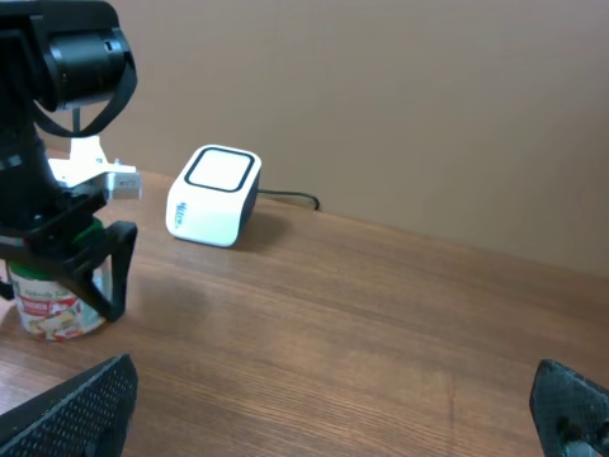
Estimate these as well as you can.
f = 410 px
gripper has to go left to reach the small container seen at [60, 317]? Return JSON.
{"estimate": true}

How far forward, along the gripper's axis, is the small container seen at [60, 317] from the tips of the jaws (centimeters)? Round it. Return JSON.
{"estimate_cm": 18}

